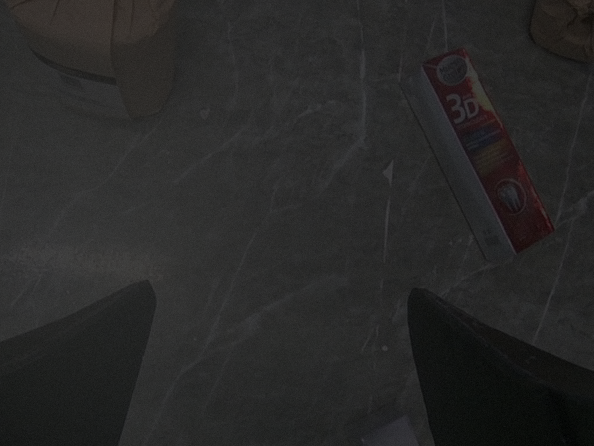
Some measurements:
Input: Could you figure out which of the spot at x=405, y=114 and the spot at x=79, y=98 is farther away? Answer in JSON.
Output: {"value": "spot at x=405, y=114"}
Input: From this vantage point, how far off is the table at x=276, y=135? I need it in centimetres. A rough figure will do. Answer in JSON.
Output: {"value_cm": 41}
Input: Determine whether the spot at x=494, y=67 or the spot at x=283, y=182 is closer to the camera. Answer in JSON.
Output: {"value": "spot at x=283, y=182"}
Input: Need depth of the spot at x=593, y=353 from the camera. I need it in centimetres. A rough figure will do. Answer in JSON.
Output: {"value_cm": 46}
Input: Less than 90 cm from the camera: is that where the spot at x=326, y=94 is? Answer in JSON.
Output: {"value": true}
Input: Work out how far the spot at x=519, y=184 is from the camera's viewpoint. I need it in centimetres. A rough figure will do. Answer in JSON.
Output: {"value_cm": 42}
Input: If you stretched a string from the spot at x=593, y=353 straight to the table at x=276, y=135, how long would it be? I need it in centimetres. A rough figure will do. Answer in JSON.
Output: {"value_cm": 39}
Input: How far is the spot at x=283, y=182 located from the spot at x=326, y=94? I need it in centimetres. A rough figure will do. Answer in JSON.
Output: {"value_cm": 10}
